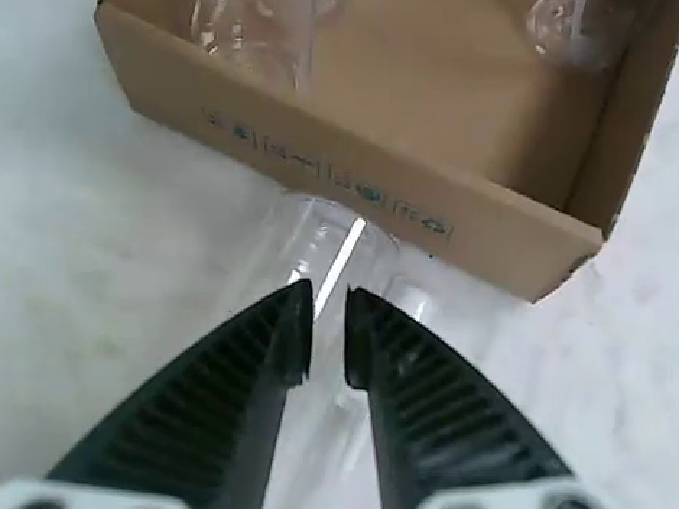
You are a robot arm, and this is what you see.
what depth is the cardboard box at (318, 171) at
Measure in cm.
20.9 cm

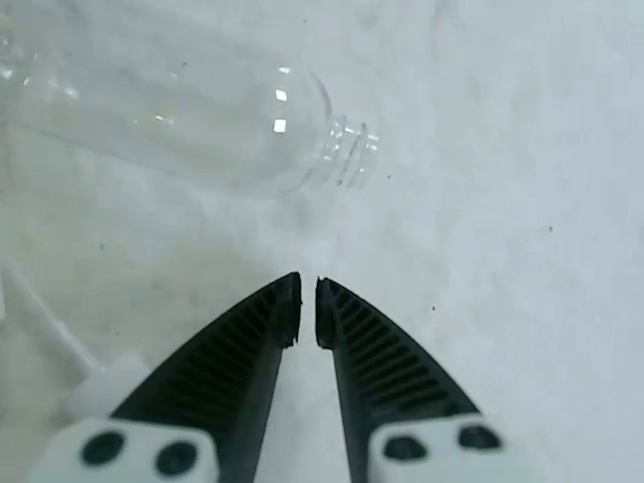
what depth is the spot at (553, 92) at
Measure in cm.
17.8 cm

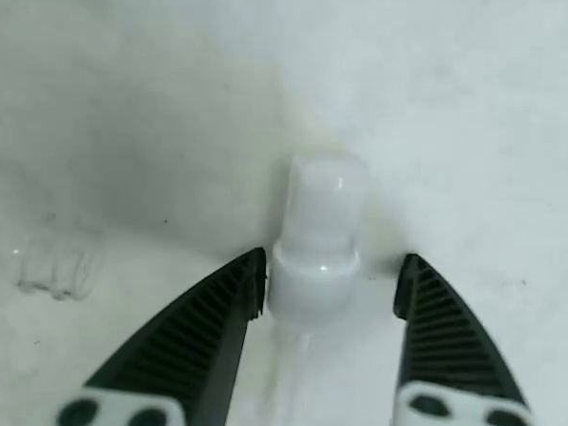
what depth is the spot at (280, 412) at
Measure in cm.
17.5 cm

